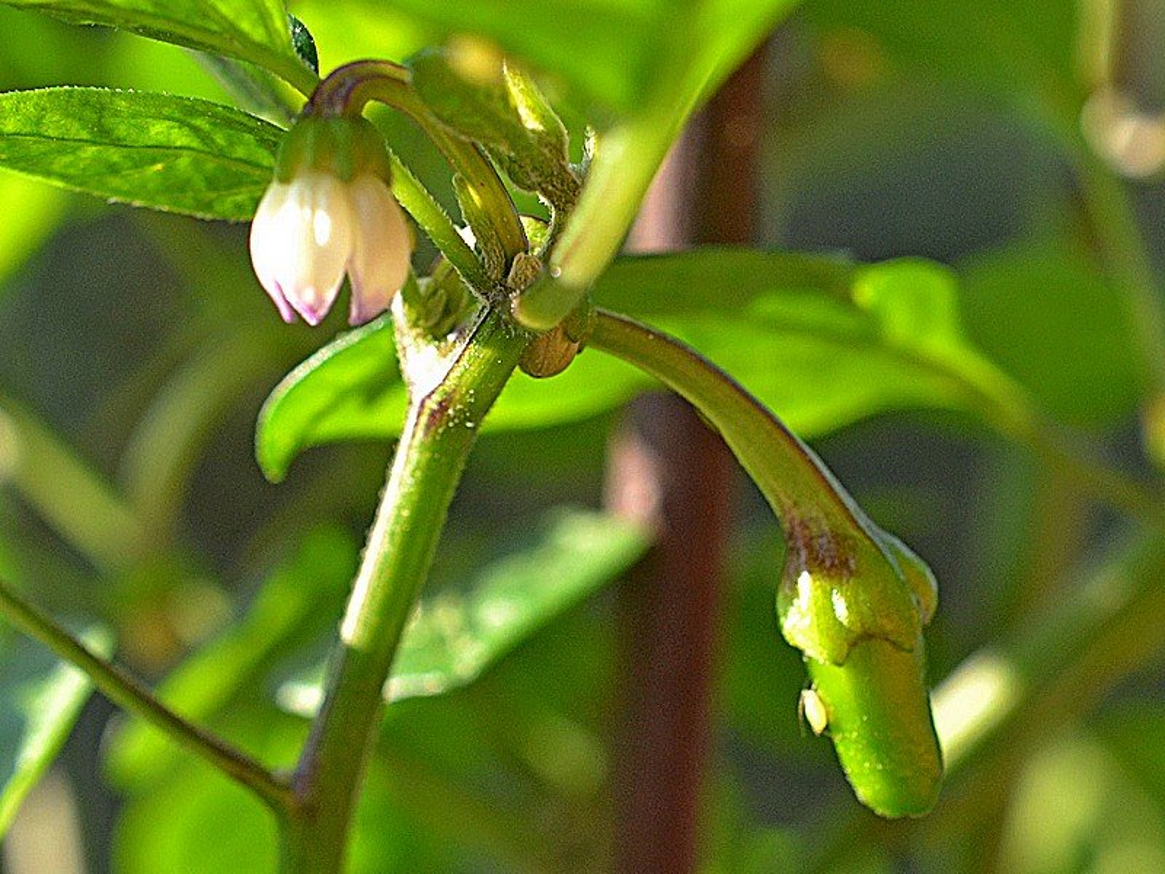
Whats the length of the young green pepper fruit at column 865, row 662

0.018m

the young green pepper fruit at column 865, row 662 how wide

0.007m

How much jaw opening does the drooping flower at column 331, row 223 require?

0.009m

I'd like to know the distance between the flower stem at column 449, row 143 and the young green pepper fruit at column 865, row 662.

0.042m

